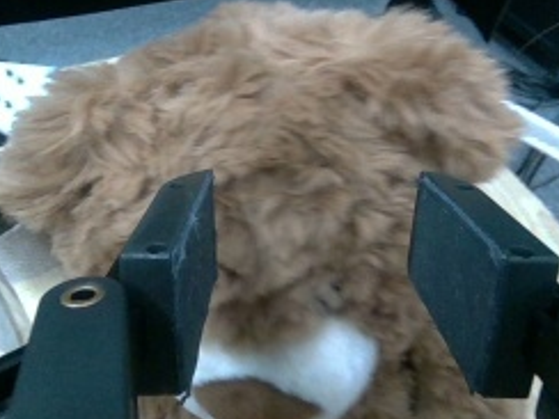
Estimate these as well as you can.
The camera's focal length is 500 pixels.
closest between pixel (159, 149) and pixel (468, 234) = pixel (468, 234)
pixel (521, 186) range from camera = 436 mm
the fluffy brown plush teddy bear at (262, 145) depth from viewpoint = 114 mm
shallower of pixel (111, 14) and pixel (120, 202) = pixel (120, 202)
